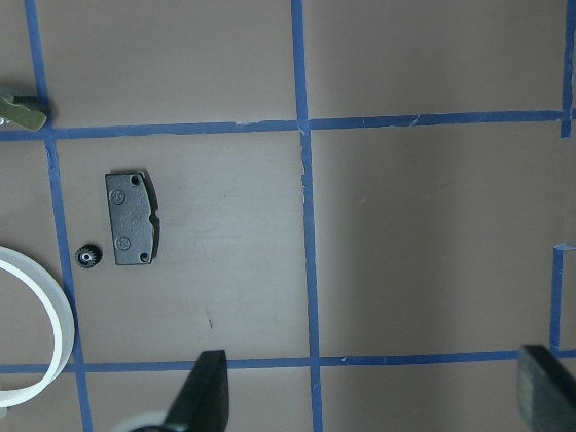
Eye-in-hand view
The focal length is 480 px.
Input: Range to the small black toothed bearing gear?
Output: 45.6 centimetres
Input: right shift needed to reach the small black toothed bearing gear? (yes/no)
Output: no
